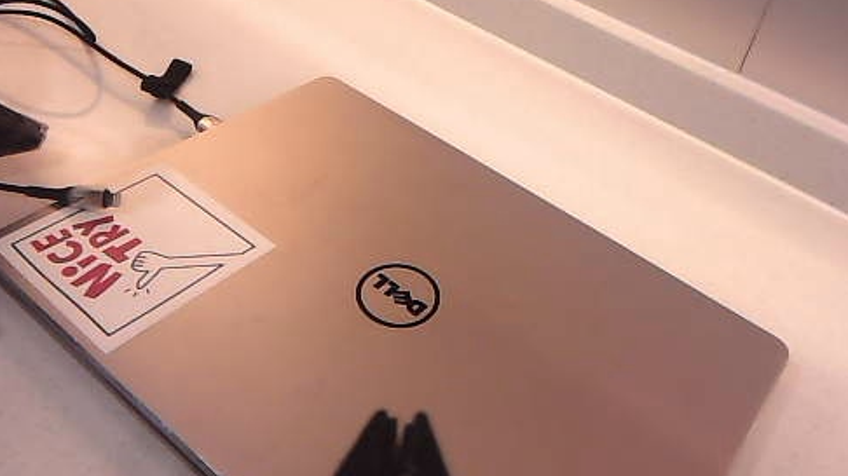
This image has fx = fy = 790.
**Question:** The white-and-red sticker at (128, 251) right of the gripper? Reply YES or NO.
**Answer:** NO.

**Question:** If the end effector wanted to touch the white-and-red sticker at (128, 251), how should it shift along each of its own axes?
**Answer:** 16.0 cm to the left, 15.9 cm down, 22.5 cm forward.

